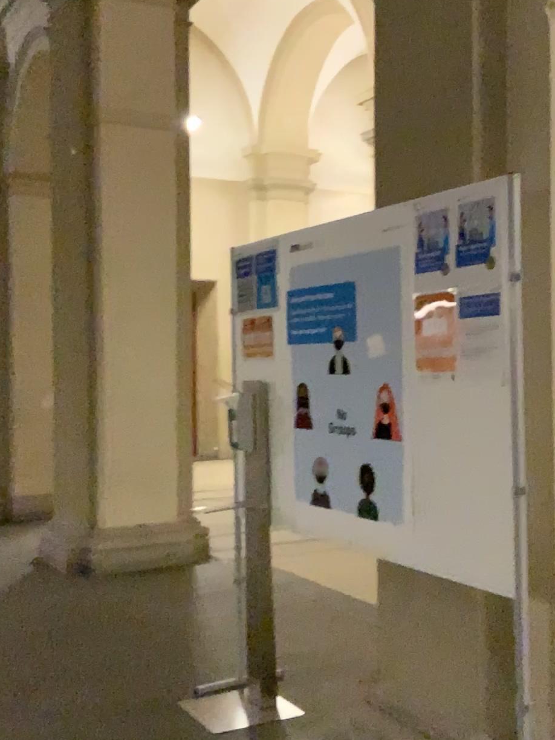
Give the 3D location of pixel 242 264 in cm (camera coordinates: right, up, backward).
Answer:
(-15, 44, -407)

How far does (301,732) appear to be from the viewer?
3667 mm

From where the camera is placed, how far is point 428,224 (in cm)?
296

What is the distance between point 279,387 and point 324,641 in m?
1.55

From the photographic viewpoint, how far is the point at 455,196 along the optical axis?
9.48ft

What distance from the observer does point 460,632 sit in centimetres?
298

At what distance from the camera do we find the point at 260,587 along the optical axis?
3.96 metres

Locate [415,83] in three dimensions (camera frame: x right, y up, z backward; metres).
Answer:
(0.45, 0.94, -3.15)

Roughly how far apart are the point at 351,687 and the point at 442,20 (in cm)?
268

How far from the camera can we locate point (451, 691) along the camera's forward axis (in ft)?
9.84

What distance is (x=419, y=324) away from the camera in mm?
2960

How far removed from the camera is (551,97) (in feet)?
9.42

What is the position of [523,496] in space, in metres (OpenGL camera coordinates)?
(0.70, -0.36, -2.75)

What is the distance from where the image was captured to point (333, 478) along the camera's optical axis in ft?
11.5
